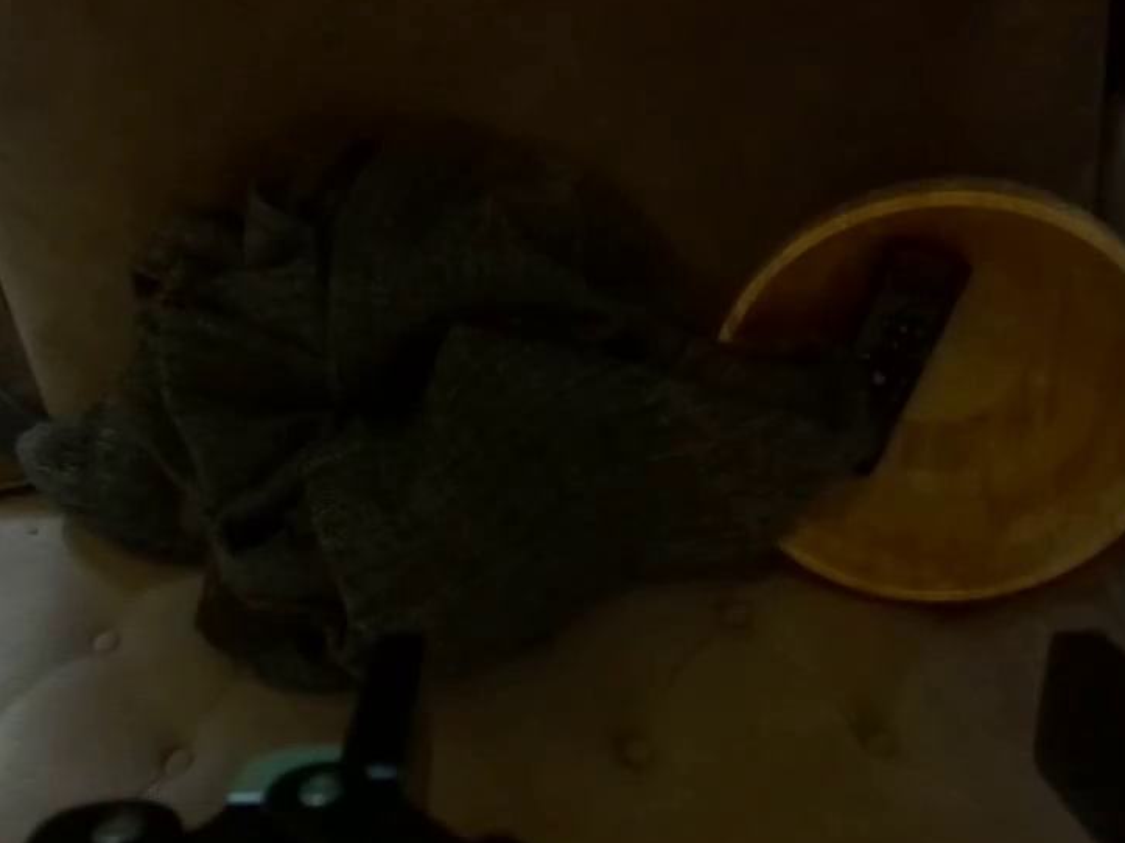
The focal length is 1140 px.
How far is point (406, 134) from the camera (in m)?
0.747
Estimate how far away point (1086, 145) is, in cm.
74.0
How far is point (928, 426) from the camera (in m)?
0.800
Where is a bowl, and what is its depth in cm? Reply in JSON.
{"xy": [1041, 417], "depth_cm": 76.9}
